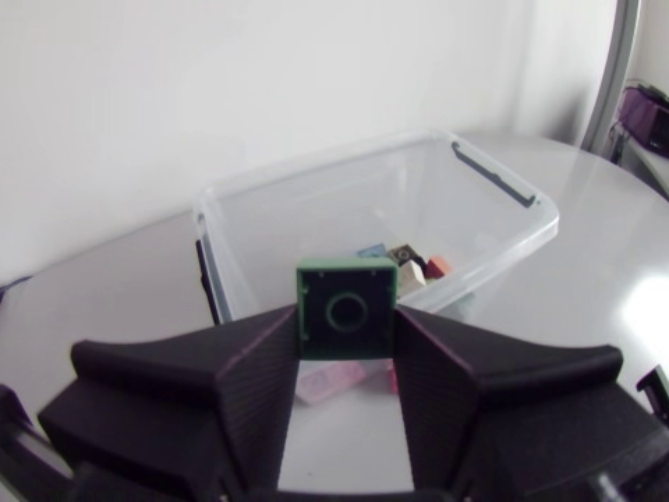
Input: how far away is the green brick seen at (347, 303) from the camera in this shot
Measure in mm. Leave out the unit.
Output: 103
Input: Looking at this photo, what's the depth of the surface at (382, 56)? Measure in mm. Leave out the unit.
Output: 502
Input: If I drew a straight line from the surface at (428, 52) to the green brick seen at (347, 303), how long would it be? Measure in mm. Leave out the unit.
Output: 629
